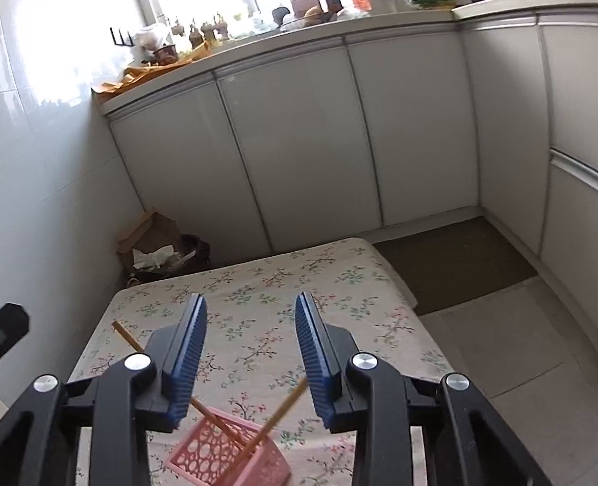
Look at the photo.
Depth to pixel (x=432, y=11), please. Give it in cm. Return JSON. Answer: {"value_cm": 70.6}
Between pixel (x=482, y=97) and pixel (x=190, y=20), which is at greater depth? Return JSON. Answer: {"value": "pixel (x=190, y=20)"}
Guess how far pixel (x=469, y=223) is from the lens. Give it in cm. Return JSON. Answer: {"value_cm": 108.8}
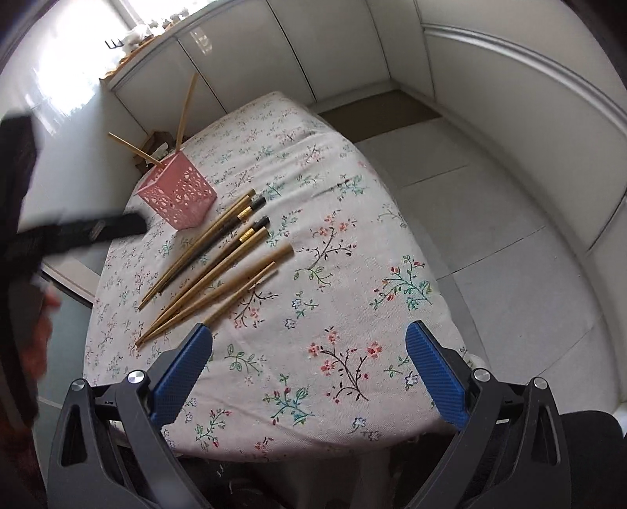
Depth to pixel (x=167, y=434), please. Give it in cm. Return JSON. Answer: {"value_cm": 16.9}
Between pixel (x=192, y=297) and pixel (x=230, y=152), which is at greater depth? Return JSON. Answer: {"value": "pixel (x=230, y=152)"}
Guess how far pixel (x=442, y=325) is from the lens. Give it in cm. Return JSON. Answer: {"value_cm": 14.6}
